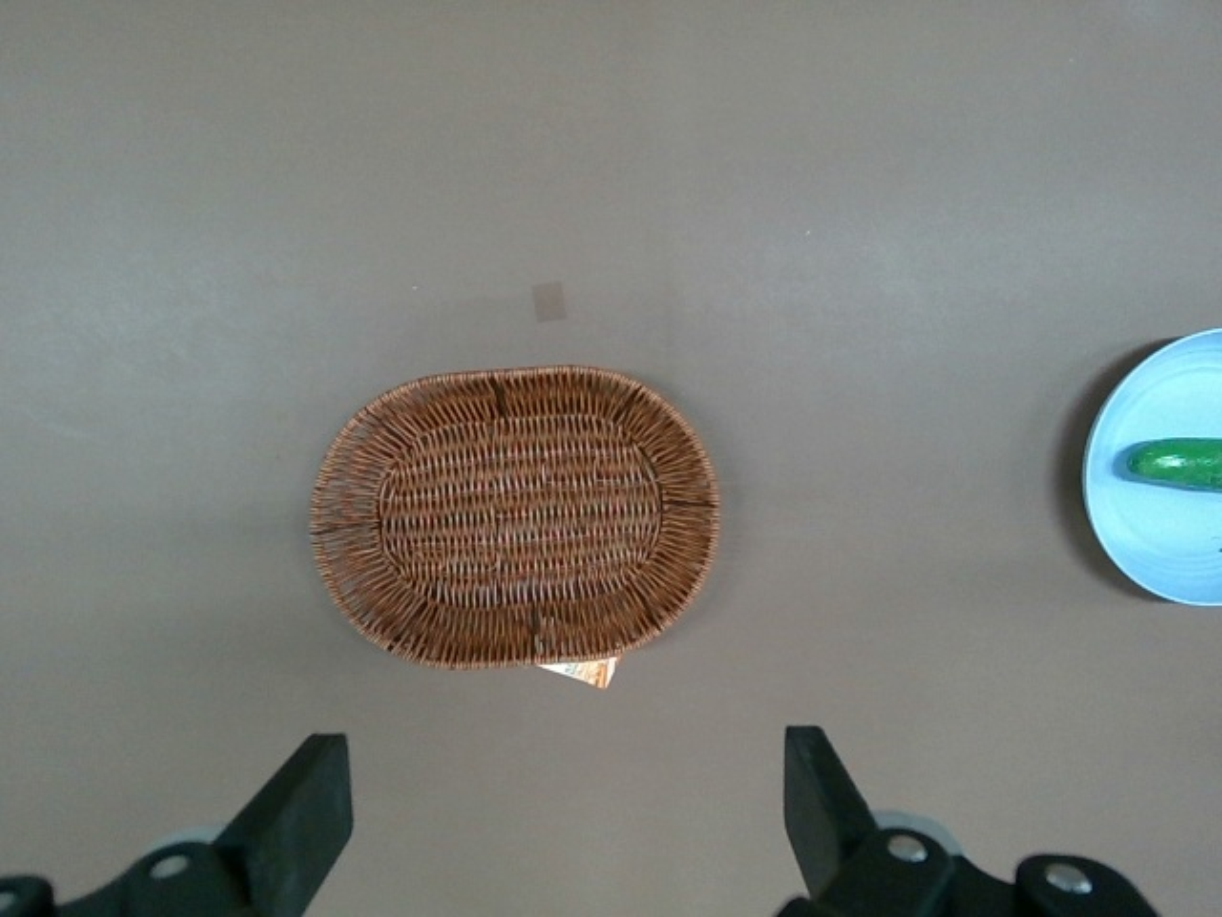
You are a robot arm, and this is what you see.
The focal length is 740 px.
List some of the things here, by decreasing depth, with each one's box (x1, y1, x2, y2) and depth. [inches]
light blue plate: [1083, 329, 1222, 606], 23.7 in
brown wicker basket: [311, 367, 718, 669], 22.9 in
green cucumber: [1127, 437, 1222, 491], 22.3 in

